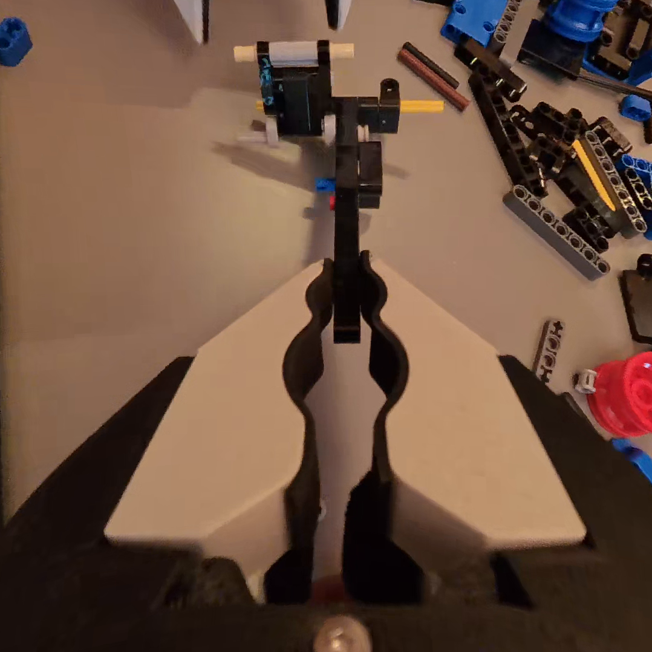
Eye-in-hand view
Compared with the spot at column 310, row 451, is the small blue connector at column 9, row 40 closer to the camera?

No.

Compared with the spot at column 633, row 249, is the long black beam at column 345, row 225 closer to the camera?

Yes.

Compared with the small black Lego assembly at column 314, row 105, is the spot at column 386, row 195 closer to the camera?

No.

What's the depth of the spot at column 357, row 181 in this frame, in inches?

It's 6.3in away.

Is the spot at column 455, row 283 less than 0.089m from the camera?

No.

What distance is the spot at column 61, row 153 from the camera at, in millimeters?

About 171mm.

